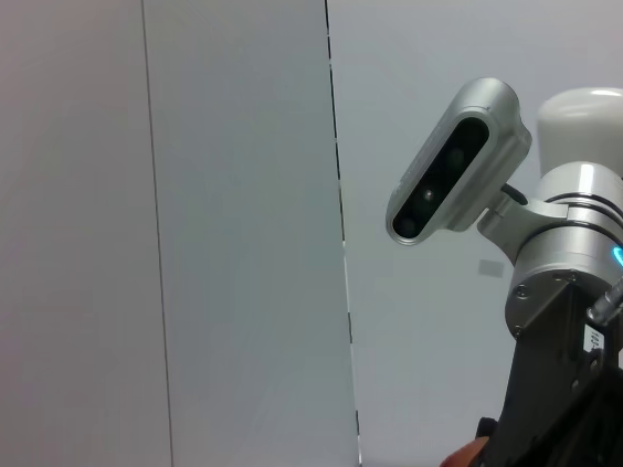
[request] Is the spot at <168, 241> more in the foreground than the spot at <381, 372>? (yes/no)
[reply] yes
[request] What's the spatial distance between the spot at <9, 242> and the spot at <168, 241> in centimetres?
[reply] around 17.1 centimetres
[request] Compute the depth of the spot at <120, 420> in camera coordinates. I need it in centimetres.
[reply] around 53.2 centimetres
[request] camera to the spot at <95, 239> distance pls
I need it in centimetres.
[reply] around 51.8 centimetres
